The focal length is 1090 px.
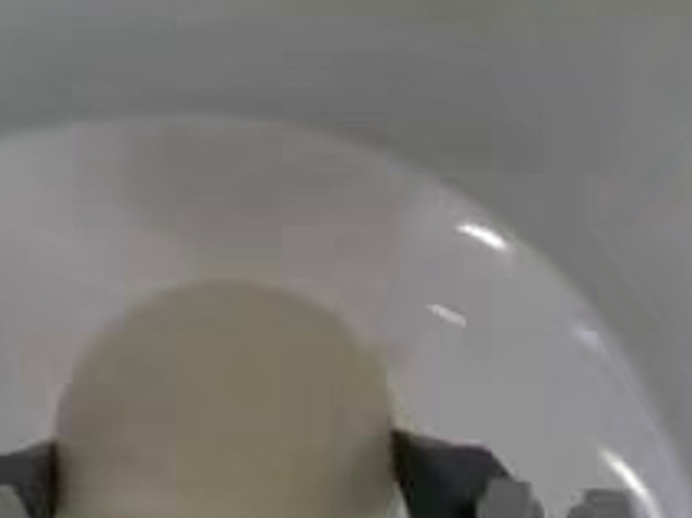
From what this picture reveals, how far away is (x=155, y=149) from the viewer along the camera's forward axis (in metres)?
0.260

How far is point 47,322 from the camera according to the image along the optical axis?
271mm

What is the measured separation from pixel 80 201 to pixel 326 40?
85mm

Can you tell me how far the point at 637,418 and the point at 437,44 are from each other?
0.382 feet

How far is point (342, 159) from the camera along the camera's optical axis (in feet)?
0.898

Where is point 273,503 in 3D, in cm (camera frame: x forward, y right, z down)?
(23.1, -1.6, 5.1)

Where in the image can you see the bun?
[227, 401]

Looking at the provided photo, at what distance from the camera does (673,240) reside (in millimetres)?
345

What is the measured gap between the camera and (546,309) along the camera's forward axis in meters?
0.300

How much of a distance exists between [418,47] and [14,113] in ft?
0.375

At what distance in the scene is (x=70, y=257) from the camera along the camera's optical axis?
0.266m

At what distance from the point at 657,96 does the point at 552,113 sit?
1.39 inches

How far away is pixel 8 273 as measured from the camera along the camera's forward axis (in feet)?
0.857

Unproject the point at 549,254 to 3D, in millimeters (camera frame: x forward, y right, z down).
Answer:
(330, 58, -2)

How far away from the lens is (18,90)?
27.2cm
